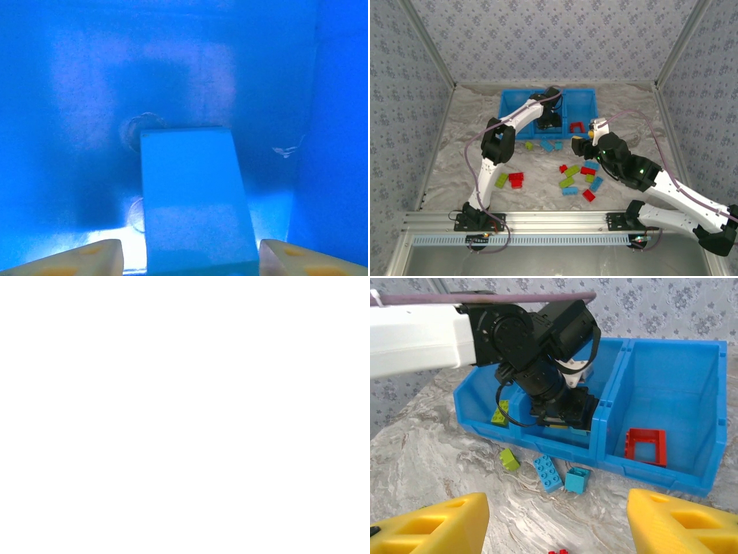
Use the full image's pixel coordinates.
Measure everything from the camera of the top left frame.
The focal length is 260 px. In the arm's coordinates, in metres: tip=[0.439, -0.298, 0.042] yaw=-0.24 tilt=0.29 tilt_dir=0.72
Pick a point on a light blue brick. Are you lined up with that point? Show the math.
Light blue brick: at (193, 202)
Spot straight below the gripper: (190, 253)
Offset right in the picture ≈ -0.001 m
Offset up in the picture ≈ 0.024 m
Picture right, in the arm's axes = (cos(yaw), sin(yaw)) = (cos(-0.24), sin(-0.24)) = (0.971, -0.238)
Picture up, in the arm's axes = (-sin(yaw), cos(yaw)) = (0.238, 0.971)
Move = offset right × picture right + offset up × picture up = -0.001 × (0.971, -0.238) + 0.024 × (0.238, 0.971) = (0.005, 0.024) m
Target = tip + move = (0.439, -0.298) + (0.005, 0.024) = (0.444, -0.274) m
Length of the move = √(0.005² + 0.024²) = 0.025 m
Lined up (within 0.02 m)? 0.025 ≥ 0.02, so no
